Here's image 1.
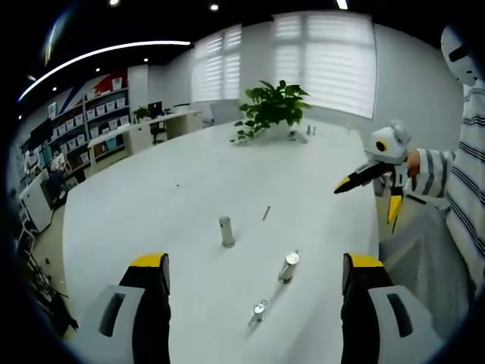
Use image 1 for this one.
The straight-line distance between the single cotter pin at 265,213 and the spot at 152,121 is 2861 millimeters.
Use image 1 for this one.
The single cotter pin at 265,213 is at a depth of 380 millimeters.
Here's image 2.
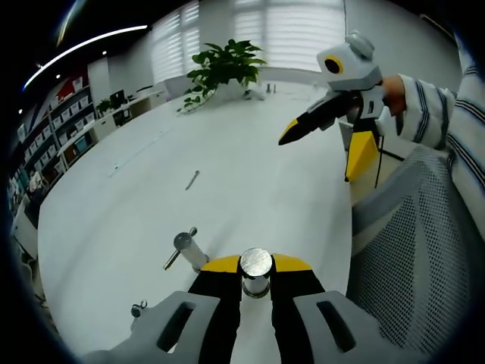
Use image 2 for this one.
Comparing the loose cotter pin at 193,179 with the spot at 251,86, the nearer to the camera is the loose cotter pin at 193,179.
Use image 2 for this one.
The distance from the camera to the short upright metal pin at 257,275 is 86 millimeters.
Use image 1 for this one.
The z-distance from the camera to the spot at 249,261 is 268 millimeters.
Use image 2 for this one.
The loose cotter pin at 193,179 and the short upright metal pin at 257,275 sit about 249 millimeters from each other.
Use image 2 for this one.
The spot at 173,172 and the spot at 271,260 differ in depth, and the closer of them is the spot at 271,260.
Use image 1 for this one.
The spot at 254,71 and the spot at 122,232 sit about 3041 millimeters from each other.
